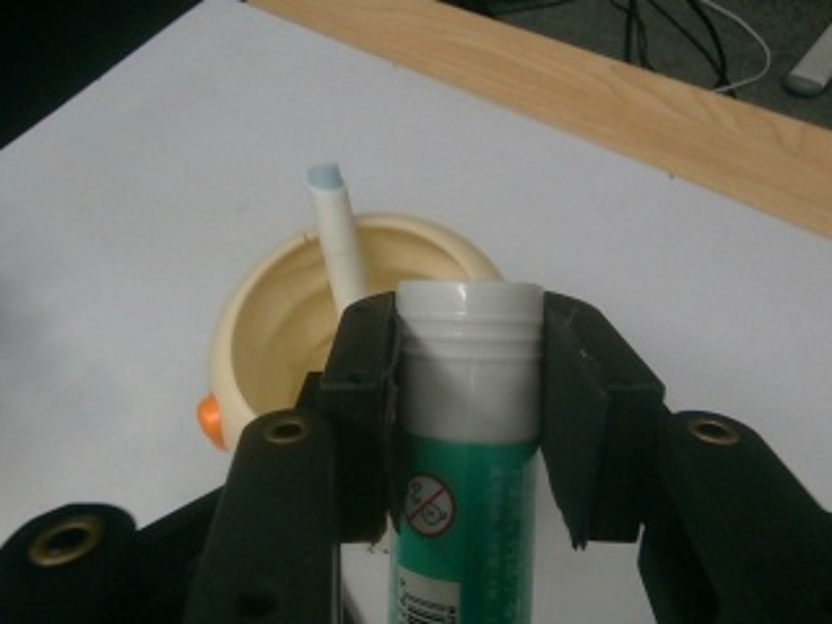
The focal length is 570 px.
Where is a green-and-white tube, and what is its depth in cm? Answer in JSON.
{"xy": [469, 362], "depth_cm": 8.9}
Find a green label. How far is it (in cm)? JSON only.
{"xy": [461, 562], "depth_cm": 8.7}
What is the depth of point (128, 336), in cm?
30.6
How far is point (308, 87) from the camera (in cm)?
39.0
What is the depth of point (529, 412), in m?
0.09
